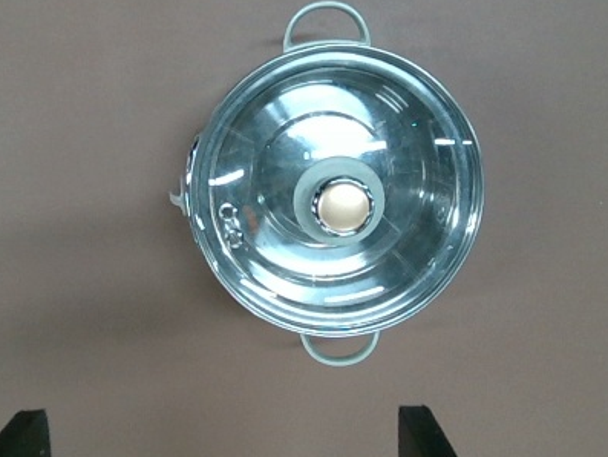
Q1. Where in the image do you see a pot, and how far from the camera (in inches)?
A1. (337, 204), 17.4 inches

